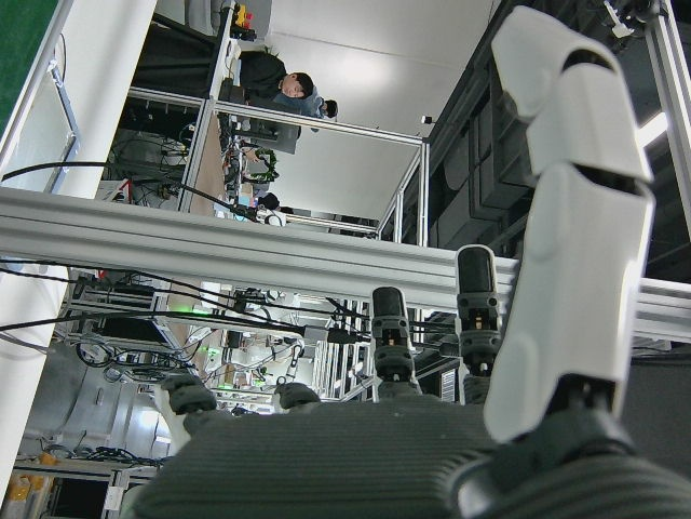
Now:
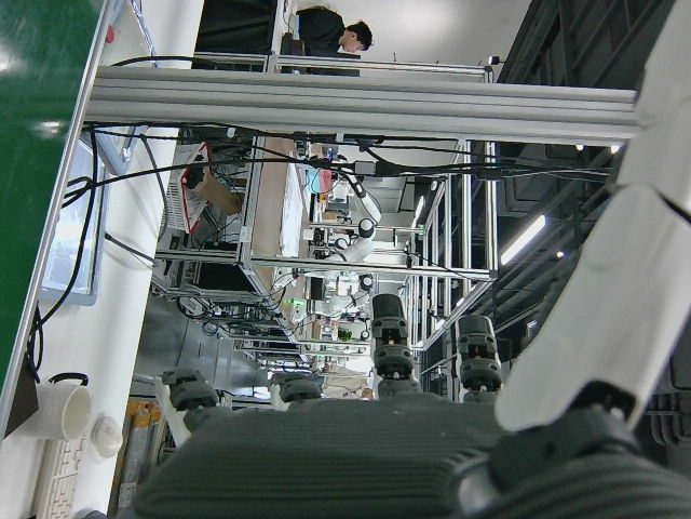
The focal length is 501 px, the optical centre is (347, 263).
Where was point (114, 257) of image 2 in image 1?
[1, 352]
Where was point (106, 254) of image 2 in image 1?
out of view
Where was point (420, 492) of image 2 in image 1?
on the gripper
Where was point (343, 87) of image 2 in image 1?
[302, 242]
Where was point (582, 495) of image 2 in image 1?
on the gripper
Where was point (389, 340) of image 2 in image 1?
on the gripper
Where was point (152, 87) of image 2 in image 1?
[66, 221]
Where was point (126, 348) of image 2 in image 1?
[5, 455]
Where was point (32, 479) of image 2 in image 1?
out of view
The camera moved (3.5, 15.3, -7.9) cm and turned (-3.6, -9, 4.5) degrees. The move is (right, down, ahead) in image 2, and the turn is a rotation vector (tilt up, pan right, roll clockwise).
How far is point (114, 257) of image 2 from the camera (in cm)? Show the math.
Same point in image 1: (1, 352)
Lens distortion: small
With the camera's turn undone = (1, 352) rotated by (3.6, 9, -4.5) degrees = (115, 335)
Shift in y = 335 - 257 = 78 px
Pixels from centre = 335 - 263 = 72 px
Depth = (focal length * move down - pixels from centre * move ahead) / shift = (501 * 15.3 - 72 * (-7.9)) / 78 = (7665.3 - (-568.8)) / 78 = 8234.1 / 78 = 105.6 cm
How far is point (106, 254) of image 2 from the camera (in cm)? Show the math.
Same point in image 1: out of view, so can't triangulate
Depth by eye: about 101.7 cm
